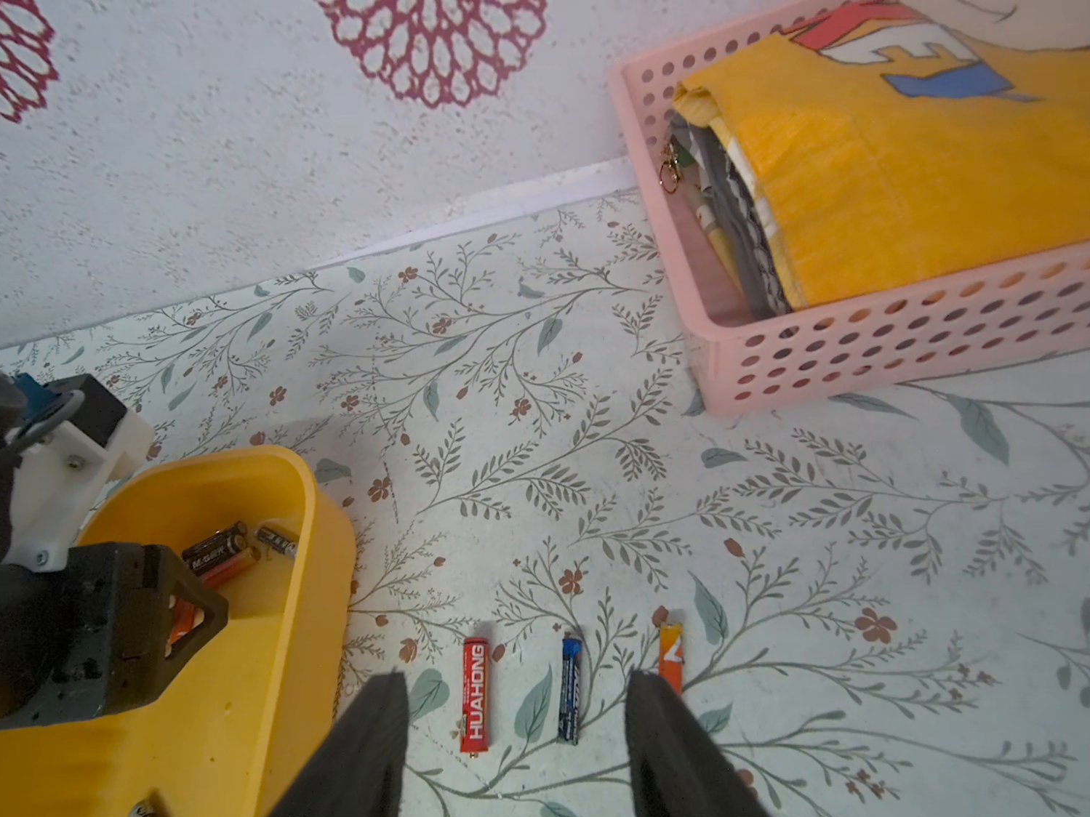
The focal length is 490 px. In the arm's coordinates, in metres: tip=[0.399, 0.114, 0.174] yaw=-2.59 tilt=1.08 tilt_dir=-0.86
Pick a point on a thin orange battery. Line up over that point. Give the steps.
Thin orange battery: pixel (673, 652)
Where the gripper would land: (618, 751)
Error right in the image ≈ 0.031 m
Error up in the image ≈ 0.036 m
Image right, in the arm's axes = (cos(yaw), sin(yaw)) = (cos(-2.59), sin(-2.59)) = (-0.852, -0.524)
Image up, in the arm's axes = (-sin(yaw), cos(yaw)) = (0.524, -0.852)
Move = error right × image right + error up × image up = 0.031 × (-0.852, -0.524) + 0.036 × (0.524, -0.852) = (-0.008, -0.047) m
Target = tip + move = (0.399, 0.114) + (-0.008, -0.047) = (0.391, 0.067) m
Distance to move = √((-0.008)² + (-0.047)²) = 0.048 m
Lined up before the move (within 0.02 m)? 0.048 ≥ 0.02, so no
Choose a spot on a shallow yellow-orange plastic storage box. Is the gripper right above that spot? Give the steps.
Shallow yellow-orange plastic storage box: pixel (212, 749)
Where the gripper would land: (618, 751)
Error right in the image ≈ -0.225 m
Error up in the image ≈ 0.001 m
Image right, in the arm's axes = (cos(yaw), sin(yaw)) = (cos(-2.59), sin(-2.59)) = (-0.852, -0.524)
Image up, in the arm's axes = (-sin(yaw), cos(yaw)) = (0.524, -0.852)
Move = error right × image right + error up × image up = -0.225 × (-0.852, -0.524) + 0.001 × (0.524, -0.852) = (0.192, 0.117) m
Target = tip + move = (0.399, 0.114) + (0.192, 0.117) = (0.591, 0.231) m
Distance to move = √(0.192² + 0.117²) = 0.225 m
Lined up (within 0.02 m)? 0.225 ≥ 0.02, so no
